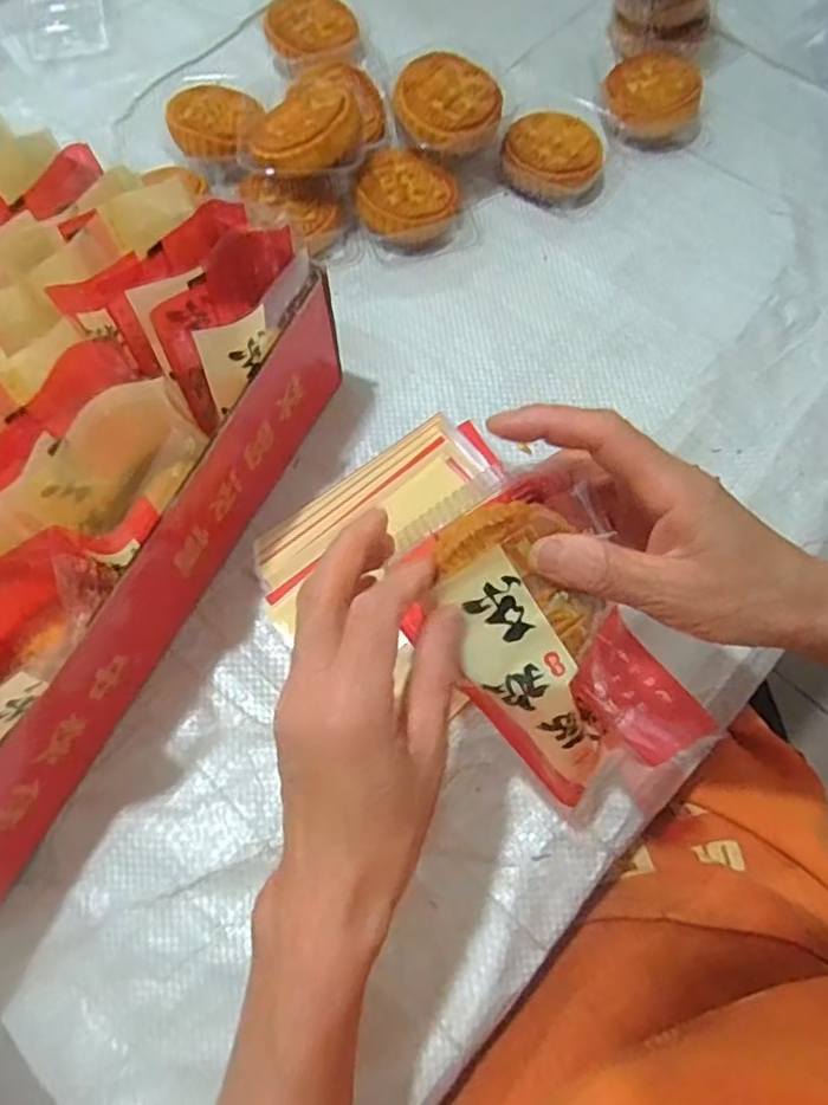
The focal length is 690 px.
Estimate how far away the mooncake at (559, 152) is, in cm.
52.0
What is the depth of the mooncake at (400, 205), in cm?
50.2
